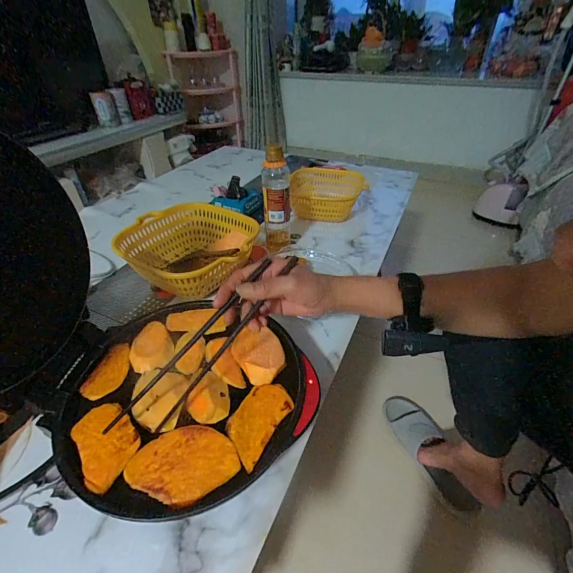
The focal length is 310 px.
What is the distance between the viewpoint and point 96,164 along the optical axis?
189.9 centimetres

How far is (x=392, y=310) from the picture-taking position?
0.366m

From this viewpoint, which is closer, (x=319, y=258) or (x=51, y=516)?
(x=51, y=516)

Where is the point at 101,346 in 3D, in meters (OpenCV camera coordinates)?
(-0.249, 0.080, 0.423)

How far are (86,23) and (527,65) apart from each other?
269.8 centimetres

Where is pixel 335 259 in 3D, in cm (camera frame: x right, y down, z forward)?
(10.7, -6.1, 68.9)

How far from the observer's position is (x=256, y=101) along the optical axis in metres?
2.532

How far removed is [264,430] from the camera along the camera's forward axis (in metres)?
0.342

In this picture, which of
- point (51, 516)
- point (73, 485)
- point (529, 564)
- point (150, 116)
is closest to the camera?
point (73, 485)

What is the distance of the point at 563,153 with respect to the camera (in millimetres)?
1283

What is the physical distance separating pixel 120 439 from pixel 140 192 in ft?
2.865

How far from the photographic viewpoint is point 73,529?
0.318 m

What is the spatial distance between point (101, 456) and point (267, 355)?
203mm

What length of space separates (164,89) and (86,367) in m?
2.646

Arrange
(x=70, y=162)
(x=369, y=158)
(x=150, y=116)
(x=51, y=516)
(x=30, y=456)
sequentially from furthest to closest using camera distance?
1. (x=369, y=158)
2. (x=150, y=116)
3. (x=70, y=162)
4. (x=30, y=456)
5. (x=51, y=516)

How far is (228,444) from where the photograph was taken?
329mm

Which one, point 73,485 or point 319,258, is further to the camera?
point 319,258

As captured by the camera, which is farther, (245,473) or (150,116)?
(150,116)

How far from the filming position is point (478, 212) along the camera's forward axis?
1.849m

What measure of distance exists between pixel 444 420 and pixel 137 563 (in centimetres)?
80.5

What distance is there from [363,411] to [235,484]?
0.636 m

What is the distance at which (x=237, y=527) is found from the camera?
0.317 metres

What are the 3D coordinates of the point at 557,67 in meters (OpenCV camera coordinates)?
(1.318, -1.064, 1.526)
